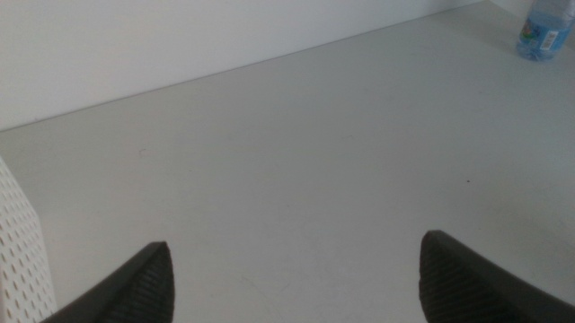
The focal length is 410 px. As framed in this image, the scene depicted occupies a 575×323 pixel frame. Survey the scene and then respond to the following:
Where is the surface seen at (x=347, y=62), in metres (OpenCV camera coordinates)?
(0.090, -0.164, 0.657)

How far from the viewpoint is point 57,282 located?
1.338 ft

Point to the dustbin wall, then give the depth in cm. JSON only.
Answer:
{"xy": [18, 251], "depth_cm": 34.8}

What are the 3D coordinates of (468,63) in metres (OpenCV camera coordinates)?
(0.282, -0.161, 0.653)

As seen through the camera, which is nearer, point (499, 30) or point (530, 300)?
point (530, 300)

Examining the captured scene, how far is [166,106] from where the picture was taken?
58.9cm

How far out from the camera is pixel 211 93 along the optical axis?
60.6 centimetres

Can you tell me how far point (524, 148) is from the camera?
20.69 inches

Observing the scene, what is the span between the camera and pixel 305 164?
0.51 meters

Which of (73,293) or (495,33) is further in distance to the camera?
(495,33)

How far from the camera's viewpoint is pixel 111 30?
515mm

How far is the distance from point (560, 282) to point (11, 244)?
0.50m

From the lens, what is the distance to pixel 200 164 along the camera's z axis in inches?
20.21

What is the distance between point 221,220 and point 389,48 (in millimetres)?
419

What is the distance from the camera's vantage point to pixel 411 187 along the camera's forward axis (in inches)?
19.05

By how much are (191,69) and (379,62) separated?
29.5 cm

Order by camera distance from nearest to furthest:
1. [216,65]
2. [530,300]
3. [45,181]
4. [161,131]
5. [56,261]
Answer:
[530,300] < [56,261] < [45,181] < [161,131] < [216,65]

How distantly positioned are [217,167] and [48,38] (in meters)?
0.25

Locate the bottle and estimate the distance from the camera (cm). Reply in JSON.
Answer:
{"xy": [544, 32], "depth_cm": 63.2}
